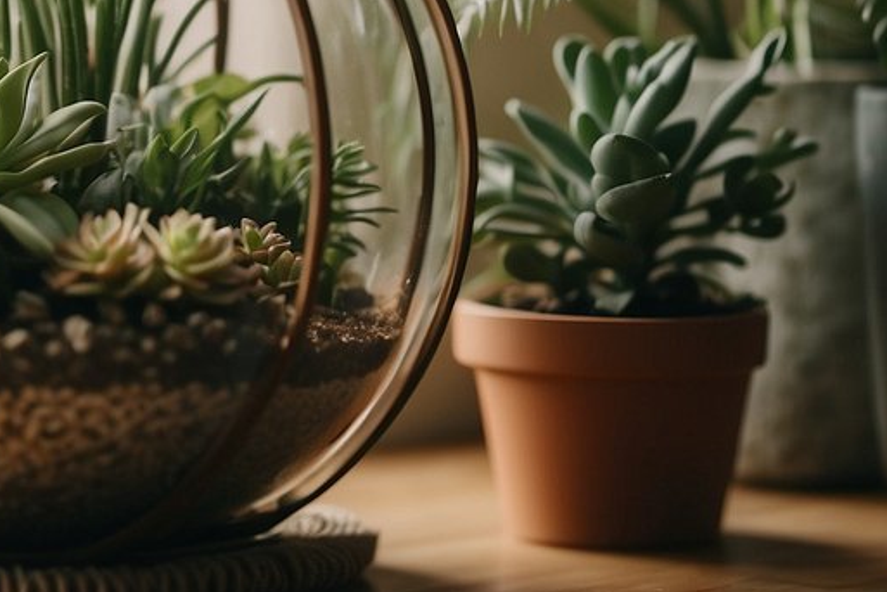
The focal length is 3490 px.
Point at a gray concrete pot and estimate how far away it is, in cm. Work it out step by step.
Location: (810, 293)
Edges: (801, 73), (818, 485)
Size in pixels = √((818 − 801)² + (485 − 73)²) = 412 px
Actual size ≈ 15.6 cm
Distance = focal length × actual size / size in pixels = 3490 × 15.6 / 412 = 132.1 cm
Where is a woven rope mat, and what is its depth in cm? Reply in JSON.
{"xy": [4, 584], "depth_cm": 104.7}
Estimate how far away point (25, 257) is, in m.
1.05
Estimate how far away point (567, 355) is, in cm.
118.8
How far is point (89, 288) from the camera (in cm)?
103.1
